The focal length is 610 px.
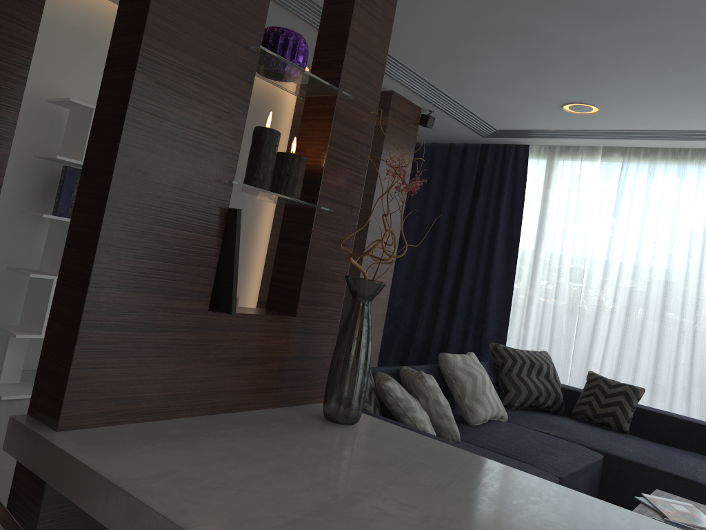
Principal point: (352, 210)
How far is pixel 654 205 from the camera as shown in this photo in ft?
16.9

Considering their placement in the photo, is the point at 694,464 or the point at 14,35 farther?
the point at 694,464

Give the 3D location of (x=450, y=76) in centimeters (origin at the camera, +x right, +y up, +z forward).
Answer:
(68, 94, 427)

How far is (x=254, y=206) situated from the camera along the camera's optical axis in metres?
5.35

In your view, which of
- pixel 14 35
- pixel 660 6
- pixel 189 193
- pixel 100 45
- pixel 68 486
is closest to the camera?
pixel 68 486

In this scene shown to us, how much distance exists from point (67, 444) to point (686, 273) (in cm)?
501

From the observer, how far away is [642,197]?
5.24m

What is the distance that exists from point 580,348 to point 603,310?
391 mm

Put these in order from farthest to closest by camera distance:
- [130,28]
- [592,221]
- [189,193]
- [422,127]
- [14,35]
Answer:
1. [422,127]
2. [592,221]
3. [14,35]
4. [189,193]
5. [130,28]

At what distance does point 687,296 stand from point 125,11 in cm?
496

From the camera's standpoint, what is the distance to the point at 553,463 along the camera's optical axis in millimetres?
3182

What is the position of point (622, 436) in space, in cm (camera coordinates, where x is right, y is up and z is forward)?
(179, -150, 404)

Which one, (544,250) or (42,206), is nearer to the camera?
(42,206)

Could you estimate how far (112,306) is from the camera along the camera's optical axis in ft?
3.59

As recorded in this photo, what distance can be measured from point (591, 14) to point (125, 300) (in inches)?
107

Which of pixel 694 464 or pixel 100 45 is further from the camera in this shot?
pixel 100 45

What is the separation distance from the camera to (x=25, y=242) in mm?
3841

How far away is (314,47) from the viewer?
13.8 feet

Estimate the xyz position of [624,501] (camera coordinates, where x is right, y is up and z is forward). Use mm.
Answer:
(1586, -1694, 3551)

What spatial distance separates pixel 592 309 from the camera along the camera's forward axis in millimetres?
5312

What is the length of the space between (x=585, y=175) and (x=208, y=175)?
194 inches

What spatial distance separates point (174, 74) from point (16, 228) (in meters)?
3.19

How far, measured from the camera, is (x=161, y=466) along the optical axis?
3.17 ft
